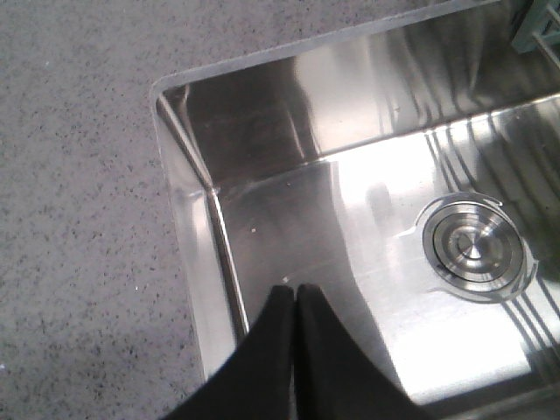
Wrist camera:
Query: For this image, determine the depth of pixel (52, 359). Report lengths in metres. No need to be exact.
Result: Approximately 0.28 m.
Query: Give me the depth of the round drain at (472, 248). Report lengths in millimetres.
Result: Approximately 495 mm.
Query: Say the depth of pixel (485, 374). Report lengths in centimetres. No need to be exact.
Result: Approximately 44 cm.
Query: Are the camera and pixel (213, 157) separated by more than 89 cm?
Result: No.
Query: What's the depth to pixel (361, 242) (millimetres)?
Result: Approximately 506 mm.
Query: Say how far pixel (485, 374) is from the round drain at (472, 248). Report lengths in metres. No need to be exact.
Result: Approximately 0.13 m.
